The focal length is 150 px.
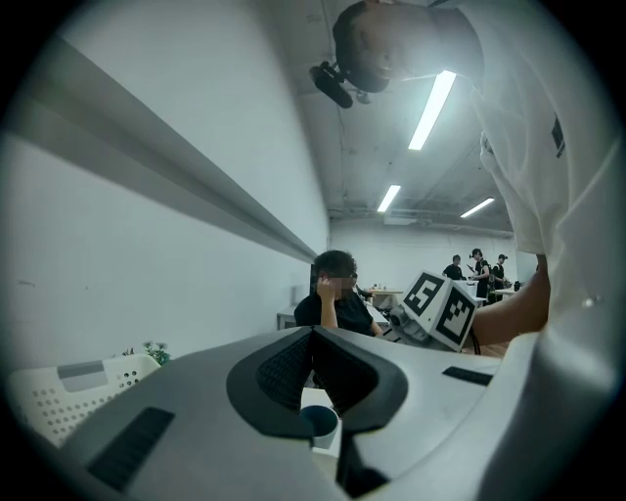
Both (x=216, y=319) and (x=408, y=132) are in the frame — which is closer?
(x=216, y=319)

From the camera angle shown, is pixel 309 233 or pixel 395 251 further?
pixel 395 251

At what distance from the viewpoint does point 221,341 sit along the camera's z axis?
61.8cm

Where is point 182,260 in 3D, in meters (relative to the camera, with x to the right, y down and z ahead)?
(-0.511, 0.042, 0.463)

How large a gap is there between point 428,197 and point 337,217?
2.910 meters

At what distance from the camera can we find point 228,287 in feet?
2.364

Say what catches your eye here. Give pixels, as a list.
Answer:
- cup (319, 423)

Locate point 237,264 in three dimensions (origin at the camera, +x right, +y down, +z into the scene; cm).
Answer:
(-44.4, 8.6, 79.9)

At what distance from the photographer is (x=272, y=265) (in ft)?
4.064

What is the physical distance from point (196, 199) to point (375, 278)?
4708 millimetres

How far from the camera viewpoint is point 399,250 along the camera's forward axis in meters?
4.430

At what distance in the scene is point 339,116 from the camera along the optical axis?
156.9cm

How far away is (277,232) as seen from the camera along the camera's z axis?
130.3 centimetres

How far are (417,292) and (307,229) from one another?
174.4 centimetres

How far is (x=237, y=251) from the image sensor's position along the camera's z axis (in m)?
0.800

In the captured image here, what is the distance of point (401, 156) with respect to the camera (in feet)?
7.598

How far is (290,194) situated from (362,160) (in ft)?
7.111

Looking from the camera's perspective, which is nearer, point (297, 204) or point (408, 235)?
point (297, 204)
